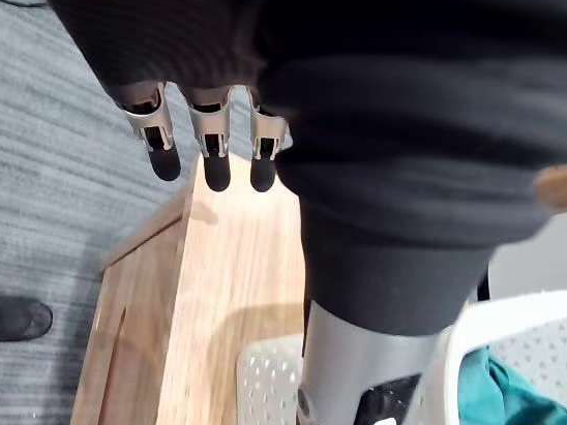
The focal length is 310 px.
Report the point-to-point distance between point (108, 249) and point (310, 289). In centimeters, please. 58.9 centimetres
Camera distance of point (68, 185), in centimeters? 55.2 centimetres
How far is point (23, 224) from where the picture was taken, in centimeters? 50.1 centimetres
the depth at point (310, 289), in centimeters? 7.1 centimetres
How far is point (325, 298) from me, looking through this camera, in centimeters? 6.5 centimetres
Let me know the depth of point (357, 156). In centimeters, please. 5.5 centimetres
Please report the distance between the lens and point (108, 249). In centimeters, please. 55.9 centimetres
